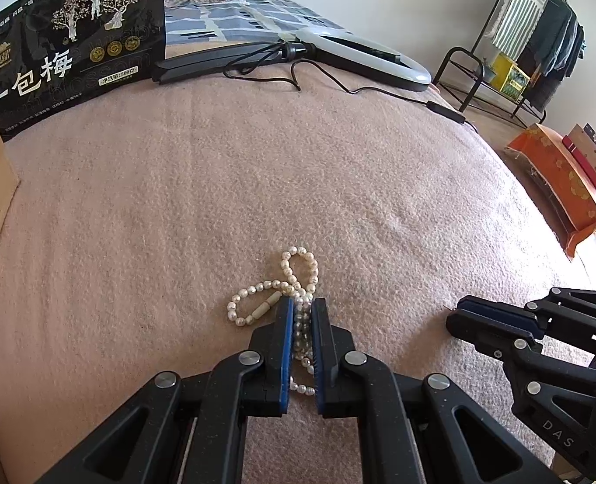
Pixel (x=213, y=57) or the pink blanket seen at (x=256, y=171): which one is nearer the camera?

The pink blanket seen at (x=256, y=171)

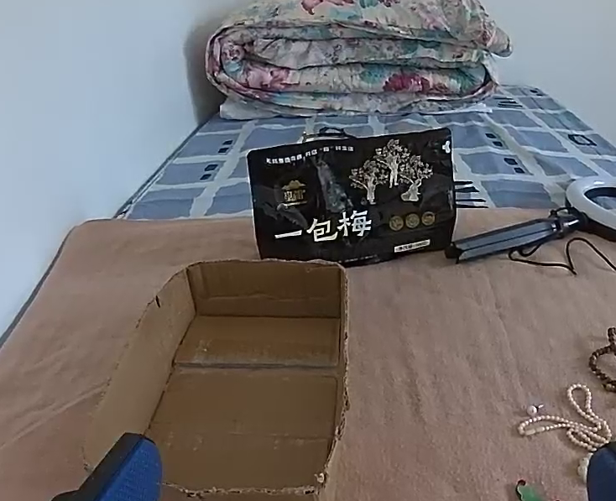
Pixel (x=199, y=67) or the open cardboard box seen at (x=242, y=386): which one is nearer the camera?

The open cardboard box seen at (x=242, y=386)

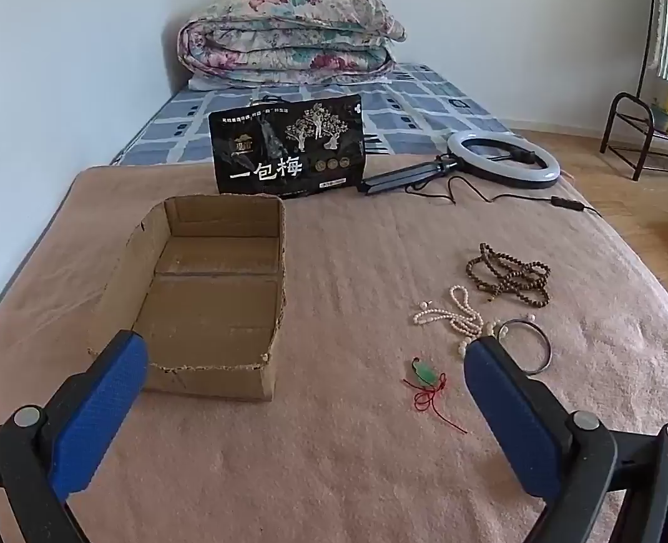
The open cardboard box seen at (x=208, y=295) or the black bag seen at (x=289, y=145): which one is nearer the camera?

The open cardboard box

